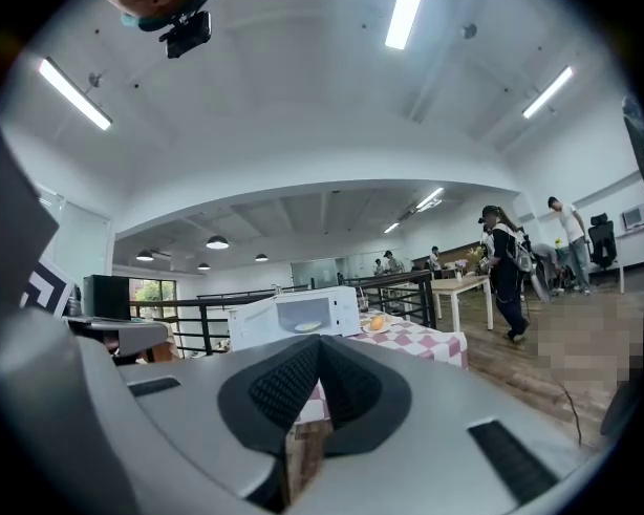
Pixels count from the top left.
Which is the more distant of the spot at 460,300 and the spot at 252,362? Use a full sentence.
Between the spot at 460,300 and the spot at 252,362, the greater distance from the camera belongs to the spot at 460,300.
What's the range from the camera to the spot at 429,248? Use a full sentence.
Relative to the camera, the spot at 429,248 sits at a depth of 15.2 ft.
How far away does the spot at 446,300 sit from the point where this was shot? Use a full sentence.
The estimated depth of the spot at 446,300 from the camera is 9.6 ft.
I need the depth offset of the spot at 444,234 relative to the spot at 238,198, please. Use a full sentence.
The distance from the camera to the spot at 444,234 minus the distance to the spot at 238,198 comes out to 8.3 ft.
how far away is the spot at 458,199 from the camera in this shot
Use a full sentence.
Looking through the camera, the spot at 458,199 is about 12.2 ft away.
